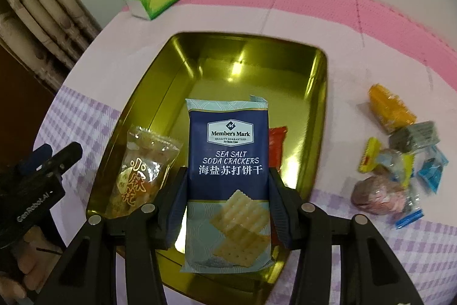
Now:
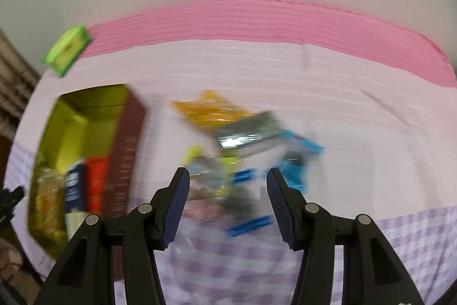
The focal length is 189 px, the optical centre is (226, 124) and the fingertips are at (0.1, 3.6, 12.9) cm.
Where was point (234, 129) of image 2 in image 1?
[418, 130]
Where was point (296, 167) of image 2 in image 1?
[439, 172]
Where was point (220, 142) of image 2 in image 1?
[411, 139]
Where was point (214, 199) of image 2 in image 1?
[394, 191]
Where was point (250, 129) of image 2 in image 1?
[427, 134]
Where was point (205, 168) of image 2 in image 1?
[395, 161]
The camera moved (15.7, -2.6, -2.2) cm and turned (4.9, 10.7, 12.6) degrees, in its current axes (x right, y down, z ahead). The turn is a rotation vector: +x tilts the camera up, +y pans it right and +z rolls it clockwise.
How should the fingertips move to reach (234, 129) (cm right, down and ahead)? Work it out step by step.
Same point in image 1: (418, 130)
Lens distortion: too large to triangulate
Estimated depth ≈ 16.7 cm
Right of the camera = (x − centre x) × depth ÷ focal length = (234 − 226) × 16.7 ÷ 189 = 0.7 cm
Down from the camera = (y − centre y) × depth ÷ focal length = (129 − 124) × 16.7 ÷ 189 = 0.4 cm
From the fingertips = (right, down, depth) − fingertips = (0.7, 0.4, 16.7) − (0.1, 3.6, 12.9) = (0.6, -3.2, 3.8) cm
If I closed now, would that point be between the fingertips? no
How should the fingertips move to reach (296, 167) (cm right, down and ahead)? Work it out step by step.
Same point in image 1: (439, 172)
Lens distortion: too large to triangulate
Estimated depth ≈ 16.0 cm
Right of the camera ≈ 6.3 cm
Down from the camera ≈ 3.9 cm
From the fingertips = (right, down, depth) − fingertips = (6.3, 3.9, 16.0) − (0.1, 3.6, 12.9) = (6.2, 0.3, 3.1) cm
If I closed now, would that point be between the fingertips? no
